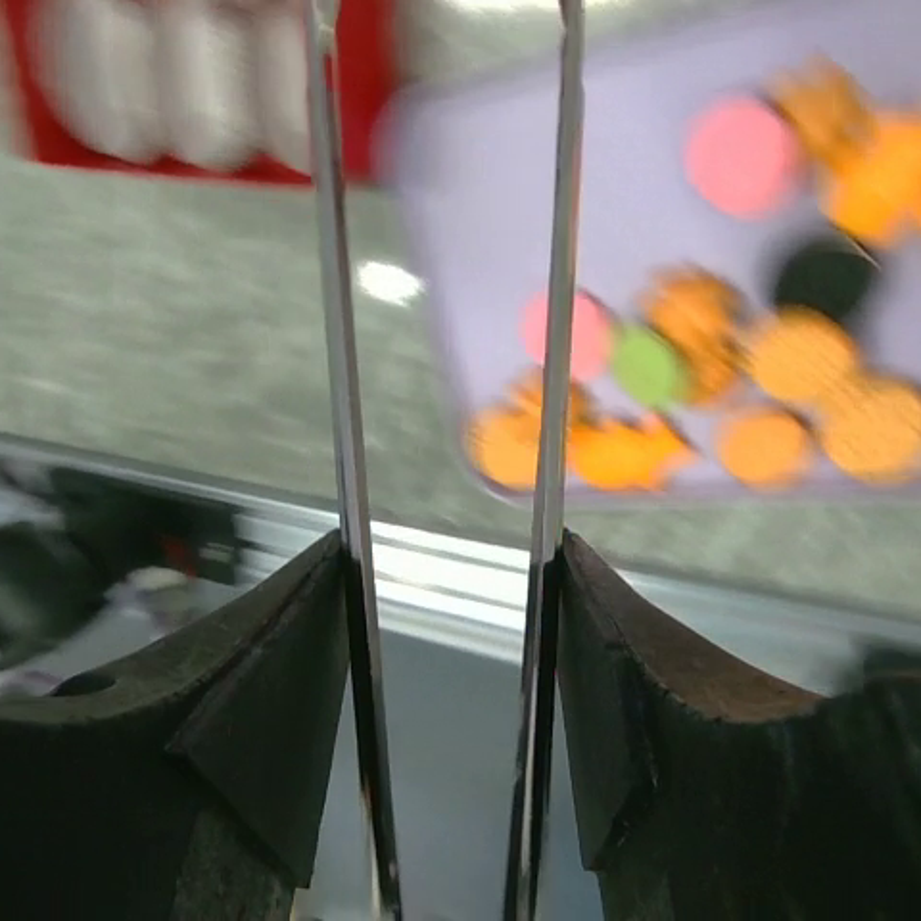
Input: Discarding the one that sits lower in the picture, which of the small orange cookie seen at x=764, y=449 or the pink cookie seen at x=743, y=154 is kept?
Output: the pink cookie
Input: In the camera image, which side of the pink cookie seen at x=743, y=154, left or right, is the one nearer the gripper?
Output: left
